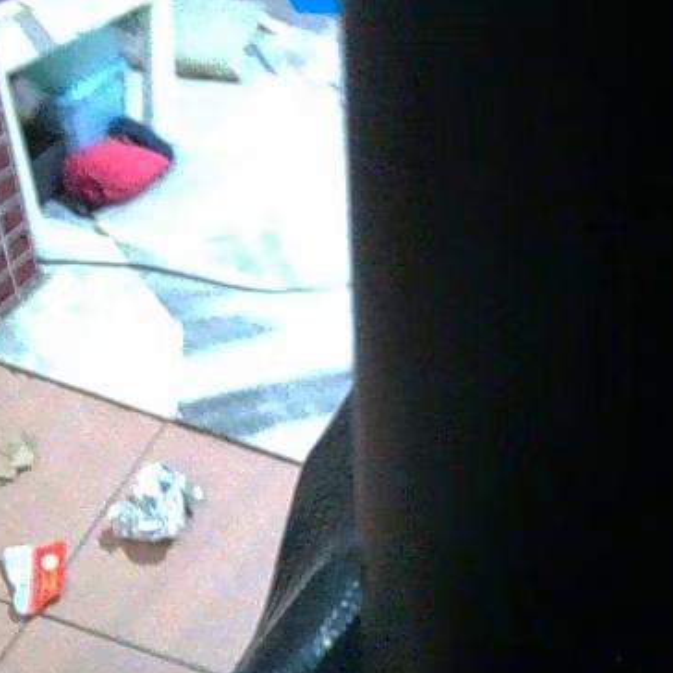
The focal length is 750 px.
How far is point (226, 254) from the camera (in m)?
1.327
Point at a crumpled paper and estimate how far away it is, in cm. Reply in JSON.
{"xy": [148, 501], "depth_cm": 90.3}
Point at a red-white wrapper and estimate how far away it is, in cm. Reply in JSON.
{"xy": [32, 572], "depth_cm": 84.7}
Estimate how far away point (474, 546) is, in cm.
6.2
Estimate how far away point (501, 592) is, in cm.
6.3
